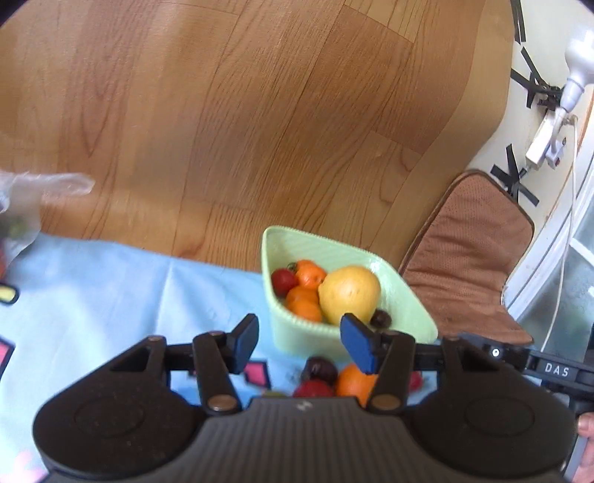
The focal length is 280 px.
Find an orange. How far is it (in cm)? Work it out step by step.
Position in the image: (297, 292)
Edges: (287, 294), (317, 294)
Span in pixels = 317 - 287 = 30 px
Physical span ≈ 3.0 cm
Distance = focal length × physical span / span in pixels = 280 × 3.0 / 30 = 28.0 cm
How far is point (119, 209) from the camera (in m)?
0.26
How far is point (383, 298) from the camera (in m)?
0.34
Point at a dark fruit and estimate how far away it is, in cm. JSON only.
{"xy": [318, 368], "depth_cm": 19.0}
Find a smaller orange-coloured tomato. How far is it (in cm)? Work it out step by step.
Position in the image: (306, 309)
Edges: (291, 302), (322, 316)
Span in pixels = √((322 - 291)² + (316 - 302)²) = 34 px
Physical span ≈ 3.1 cm
Distance = focal length × physical span / span in pixels = 280 × 3.1 / 34 = 25.5 cm
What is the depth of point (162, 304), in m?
0.21
